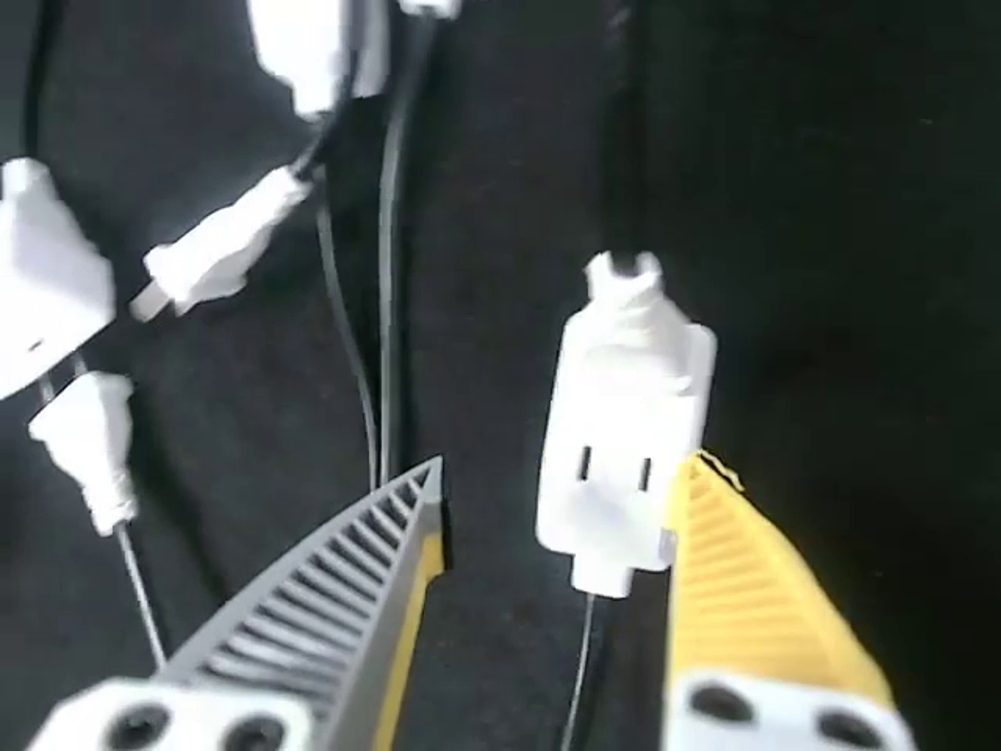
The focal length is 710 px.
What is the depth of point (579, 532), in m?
0.152
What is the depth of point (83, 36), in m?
0.198
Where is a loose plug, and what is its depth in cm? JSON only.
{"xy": [219, 252], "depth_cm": 17.4}
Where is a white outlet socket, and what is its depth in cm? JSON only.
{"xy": [621, 424], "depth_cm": 15.1}
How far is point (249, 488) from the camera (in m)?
0.178
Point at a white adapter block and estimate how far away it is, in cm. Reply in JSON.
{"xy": [47, 305], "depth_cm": 18.3}
